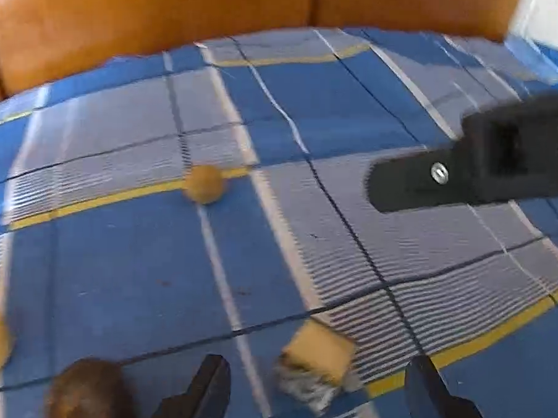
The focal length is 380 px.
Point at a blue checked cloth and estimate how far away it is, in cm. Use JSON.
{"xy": [47, 201], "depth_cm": 20.0}
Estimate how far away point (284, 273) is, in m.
0.195
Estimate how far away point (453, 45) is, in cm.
44.0
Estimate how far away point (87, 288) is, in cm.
17.3
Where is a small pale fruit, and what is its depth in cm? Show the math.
Location: (204, 181)
Endpoints: (183, 184), (225, 184)
Span in the image = 225 - 183 = 42 px
Physical span ≈ 2.4 cm
Depth = focal length * physical span / span in the image = 380 * 2.4 / 42 = 21.7 cm
